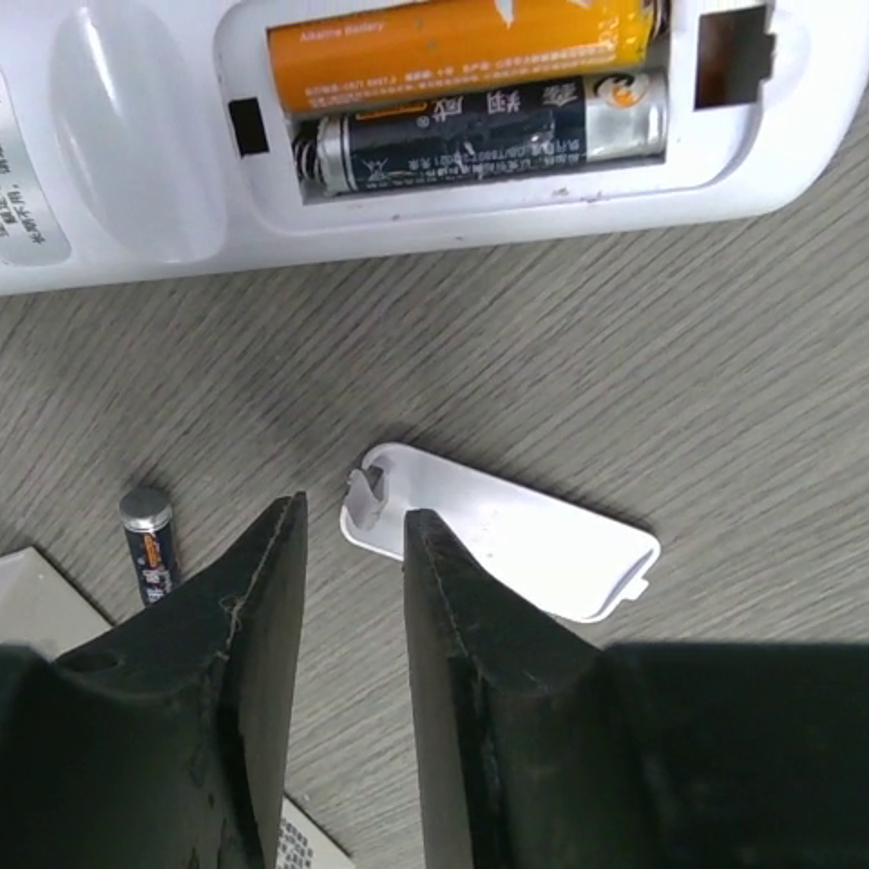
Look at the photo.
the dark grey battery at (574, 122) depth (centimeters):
9.3
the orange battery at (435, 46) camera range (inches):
3.5
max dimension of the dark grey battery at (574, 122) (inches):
1.8
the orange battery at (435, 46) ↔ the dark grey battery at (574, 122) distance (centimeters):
1.9
